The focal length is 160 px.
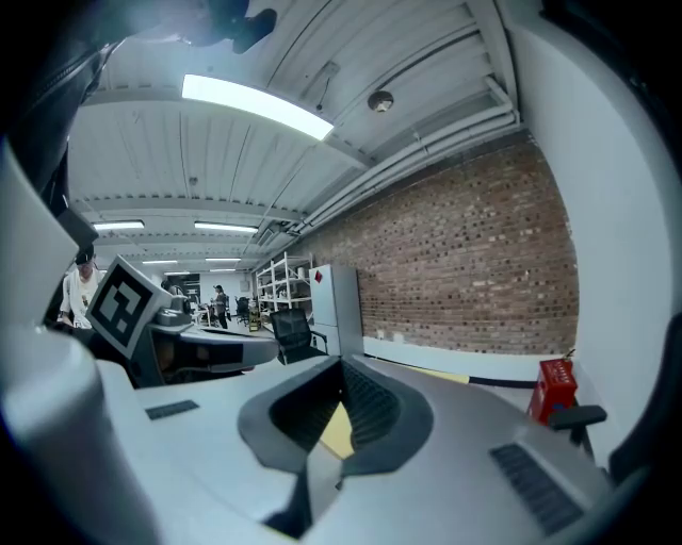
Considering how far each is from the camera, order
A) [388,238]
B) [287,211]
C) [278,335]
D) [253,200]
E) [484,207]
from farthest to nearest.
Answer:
[287,211]
[253,200]
[388,238]
[278,335]
[484,207]

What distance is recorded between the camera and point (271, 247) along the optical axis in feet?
14.179

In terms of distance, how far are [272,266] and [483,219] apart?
3771 mm

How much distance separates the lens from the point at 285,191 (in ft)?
7.873

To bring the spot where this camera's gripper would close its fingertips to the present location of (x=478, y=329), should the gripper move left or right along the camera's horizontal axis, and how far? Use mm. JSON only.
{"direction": "right", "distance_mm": 1374}

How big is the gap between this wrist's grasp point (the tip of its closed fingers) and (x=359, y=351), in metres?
2.514

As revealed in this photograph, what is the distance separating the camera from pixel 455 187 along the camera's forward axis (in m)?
1.394

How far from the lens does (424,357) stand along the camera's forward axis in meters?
1.729

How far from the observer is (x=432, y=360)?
165.3 cm

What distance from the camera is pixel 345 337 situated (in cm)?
214.0

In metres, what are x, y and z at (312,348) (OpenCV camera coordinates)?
(-0.378, 0.922, 1.888)

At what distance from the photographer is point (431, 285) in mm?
1685

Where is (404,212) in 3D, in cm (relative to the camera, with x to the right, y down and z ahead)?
(76.8, -78.5, 187.6)

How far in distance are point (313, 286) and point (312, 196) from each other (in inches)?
64.36

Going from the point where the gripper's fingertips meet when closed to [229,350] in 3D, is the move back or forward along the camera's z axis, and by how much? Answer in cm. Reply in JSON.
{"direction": "forward", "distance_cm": 2.8}

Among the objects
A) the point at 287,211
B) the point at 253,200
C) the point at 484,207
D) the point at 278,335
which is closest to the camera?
the point at 484,207

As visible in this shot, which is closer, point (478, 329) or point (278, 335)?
point (478, 329)

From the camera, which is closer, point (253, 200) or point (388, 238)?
point (388, 238)

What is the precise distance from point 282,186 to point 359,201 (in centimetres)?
123.4

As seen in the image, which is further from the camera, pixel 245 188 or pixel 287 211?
pixel 287 211

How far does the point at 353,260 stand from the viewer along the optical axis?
2.577 meters

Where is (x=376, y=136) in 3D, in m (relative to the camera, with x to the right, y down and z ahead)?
(0.387, -1.595, 1.505)

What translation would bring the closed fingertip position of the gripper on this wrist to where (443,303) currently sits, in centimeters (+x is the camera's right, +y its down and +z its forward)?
(110.5, 26.5, 147.3)

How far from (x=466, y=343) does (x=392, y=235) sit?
60.44 inches

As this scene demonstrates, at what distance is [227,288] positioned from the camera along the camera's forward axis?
456.1 cm

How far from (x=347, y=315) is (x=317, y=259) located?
1.566m

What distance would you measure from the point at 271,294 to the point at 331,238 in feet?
8.726
